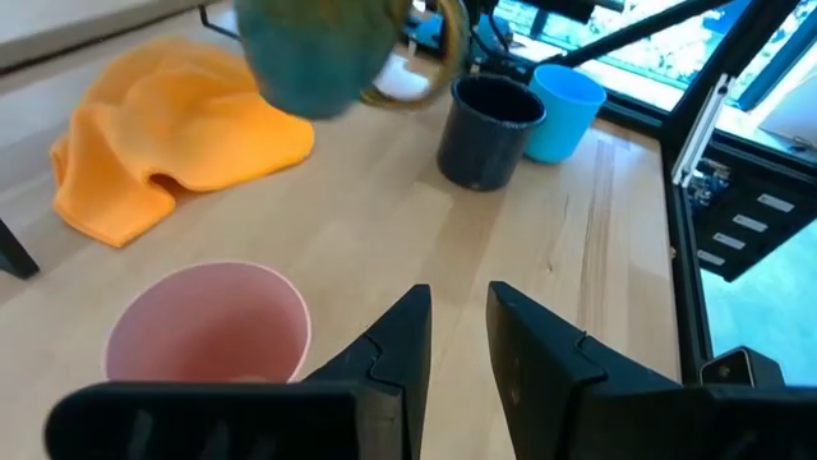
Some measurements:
> Would pushing the mug at (319, 44) toward the gripper mean moving it leftward in the camera's view?
no
> Between the pink cup at (217, 326) and the image centre, which has the smaller pixel x-coordinate, the object or the centre?
the object
> Reading the picture as a north-up map, is the pink cup at (217, 326) further north than the mug at (319, 44)?
no
